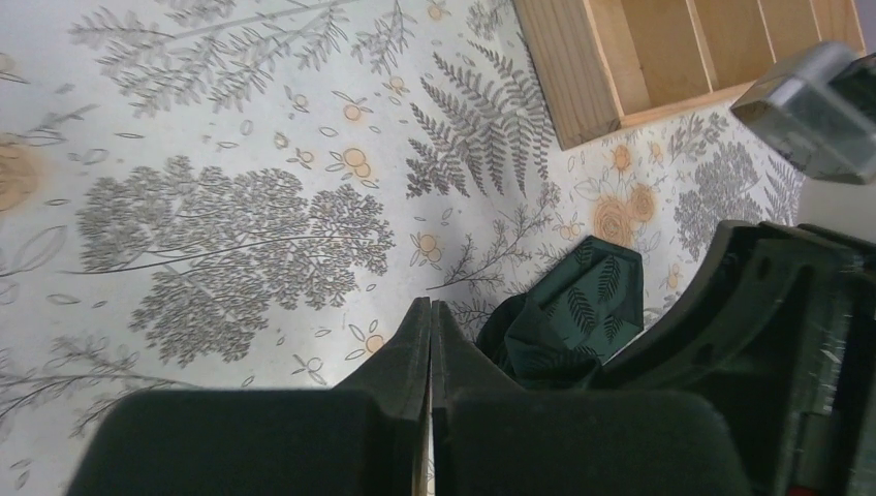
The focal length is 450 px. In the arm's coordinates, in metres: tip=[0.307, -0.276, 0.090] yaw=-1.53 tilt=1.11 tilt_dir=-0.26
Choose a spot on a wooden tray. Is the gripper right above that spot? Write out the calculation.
Wooden tray: at (639, 61)
Spot straight below the gripper: (350, 312)
Offset right in the image ≈ 0.227 m
Offset up in the image ≈ 0.200 m
Image right, in the arm's axes = (cos(yaw), sin(yaw)) = (cos(-1.53), sin(-1.53)) = (0.041, -0.999)
Image up, in the arm's axes = (-sin(yaw), cos(yaw)) = (0.999, 0.041)
Move = offset right × image right + offset up × image up = 0.227 × (0.041, -0.999) + 0.200 × (0.999, 0.041) = (0.209, -0.219) m
Target = tip + move = (0.307, -0.276) + (0.209, -0.219) = (0.516, -0.495) m
Distance to move = √(0.209² + (-0.219)²) = 0.303 m
Lined up (within 0.02 m)? 0.303 ≥ 0.02, so no
